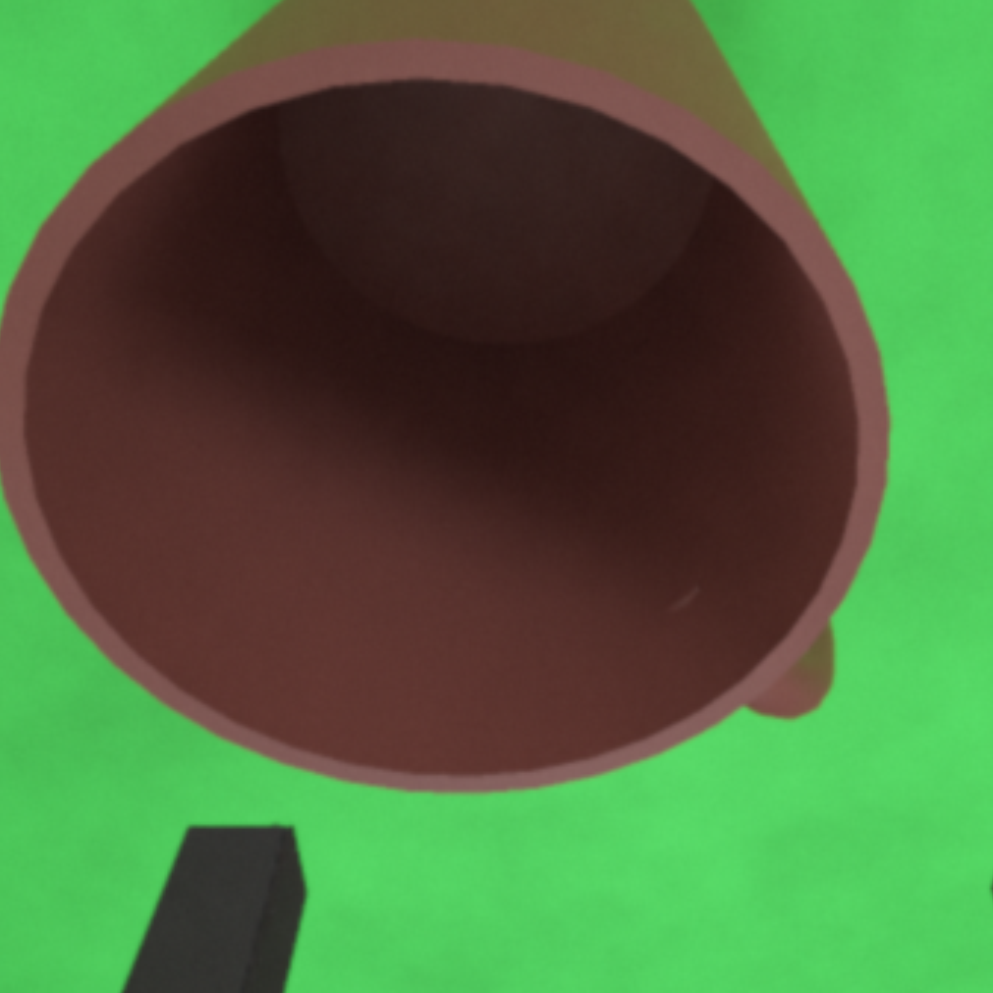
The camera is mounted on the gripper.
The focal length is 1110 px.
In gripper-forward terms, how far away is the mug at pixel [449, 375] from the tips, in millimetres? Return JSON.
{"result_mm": 108}

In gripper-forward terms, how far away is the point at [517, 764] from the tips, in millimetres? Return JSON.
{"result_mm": 18}

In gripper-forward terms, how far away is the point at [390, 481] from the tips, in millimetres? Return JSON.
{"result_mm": 71}

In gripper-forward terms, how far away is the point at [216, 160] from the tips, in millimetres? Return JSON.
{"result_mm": 82}

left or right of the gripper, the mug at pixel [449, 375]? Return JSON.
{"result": "left"}

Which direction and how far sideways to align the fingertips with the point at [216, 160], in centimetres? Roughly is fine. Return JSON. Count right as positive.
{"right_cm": -6}

